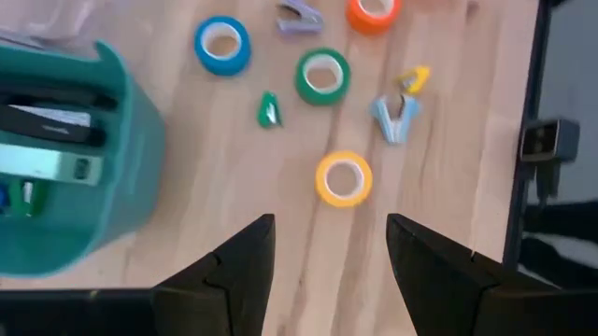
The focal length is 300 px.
Seen from the reverse side of a transparent slide of this photo, which side of the blue tape at pixel (x=225, y=65) is the green tape at pixel (x=322, y=57) on: right or left?
Answer: left
Compared with the green tape at pixel (x=322, y=57), which side edge of the frame is the blue tape at pixel (x=225, y=65) closer to, right or left?
Answer: left
